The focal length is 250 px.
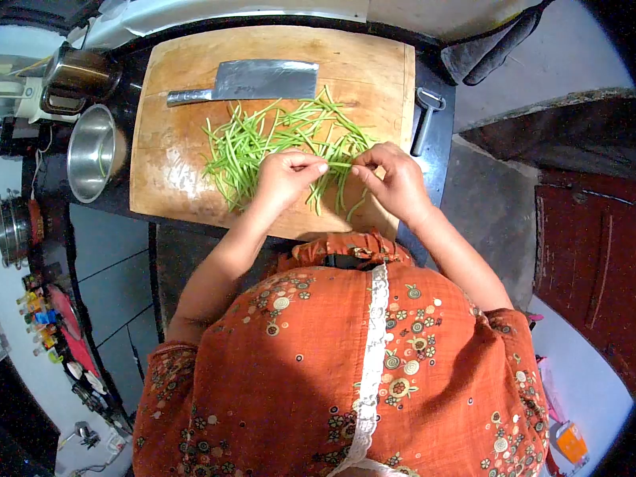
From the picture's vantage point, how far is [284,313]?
0.209 meters

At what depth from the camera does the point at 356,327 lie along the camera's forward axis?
196mm

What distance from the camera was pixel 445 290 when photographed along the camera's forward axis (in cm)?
21.7

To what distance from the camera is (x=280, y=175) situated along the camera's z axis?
11.80 inches

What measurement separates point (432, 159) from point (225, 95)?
0.452m

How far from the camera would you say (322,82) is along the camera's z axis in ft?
1.348

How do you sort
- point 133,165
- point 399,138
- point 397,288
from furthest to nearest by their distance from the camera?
point 133,165 → point 399,138 → point 397,288

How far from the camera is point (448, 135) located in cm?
45.1

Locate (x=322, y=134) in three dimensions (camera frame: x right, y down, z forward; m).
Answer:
(0.012, -0.197, 0.435)

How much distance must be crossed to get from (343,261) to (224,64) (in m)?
0.470

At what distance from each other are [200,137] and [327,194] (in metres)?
0.301

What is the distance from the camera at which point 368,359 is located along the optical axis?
17.4 centimetres

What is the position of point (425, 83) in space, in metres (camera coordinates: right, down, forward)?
(0.246, -0.342, 0.424)

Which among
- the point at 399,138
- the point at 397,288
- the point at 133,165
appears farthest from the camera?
the point at 133,165

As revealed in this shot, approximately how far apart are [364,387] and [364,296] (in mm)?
85

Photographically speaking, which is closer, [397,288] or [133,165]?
[397,288]

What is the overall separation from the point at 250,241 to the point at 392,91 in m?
0.398

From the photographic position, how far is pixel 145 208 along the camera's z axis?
0.501 meters

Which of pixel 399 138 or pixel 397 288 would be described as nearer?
pixel 397 288

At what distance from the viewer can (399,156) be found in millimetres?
282

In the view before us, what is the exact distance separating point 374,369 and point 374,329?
0.120ft

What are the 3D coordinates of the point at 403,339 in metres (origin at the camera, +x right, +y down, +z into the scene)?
(0.074, 0.084, 0.186)
